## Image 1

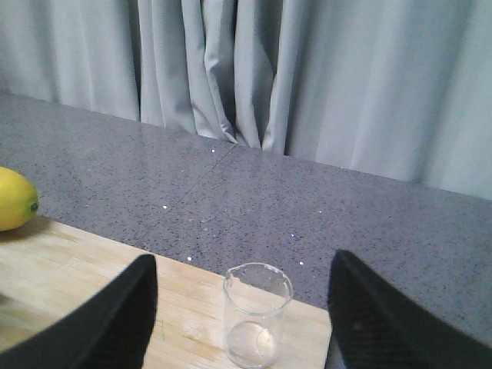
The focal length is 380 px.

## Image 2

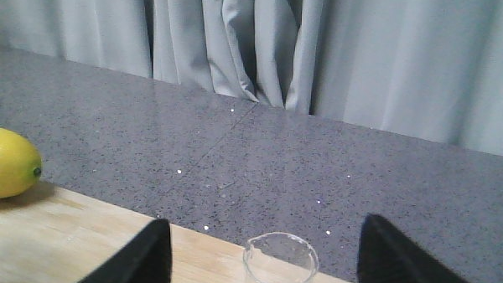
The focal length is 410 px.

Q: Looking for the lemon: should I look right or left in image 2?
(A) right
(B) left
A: (B) left
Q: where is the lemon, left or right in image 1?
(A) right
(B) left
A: (B) left
